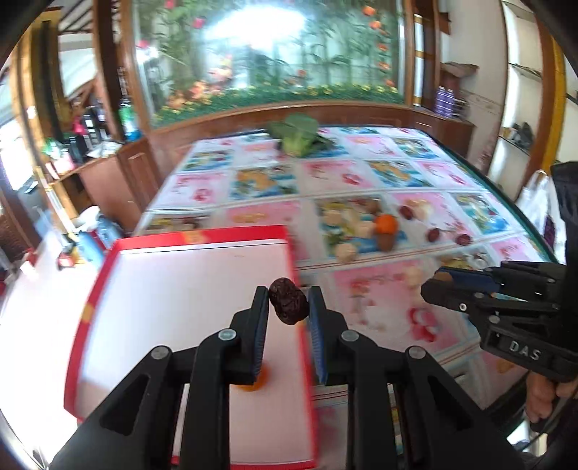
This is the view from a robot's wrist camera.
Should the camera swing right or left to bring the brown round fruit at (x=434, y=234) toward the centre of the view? right
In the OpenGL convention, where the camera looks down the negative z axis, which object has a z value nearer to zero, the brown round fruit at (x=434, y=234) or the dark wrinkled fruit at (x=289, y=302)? the dark wrinkled fruit
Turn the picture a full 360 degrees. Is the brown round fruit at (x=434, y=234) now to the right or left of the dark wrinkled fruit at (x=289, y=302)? right
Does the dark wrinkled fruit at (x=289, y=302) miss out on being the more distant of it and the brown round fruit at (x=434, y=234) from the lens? yes
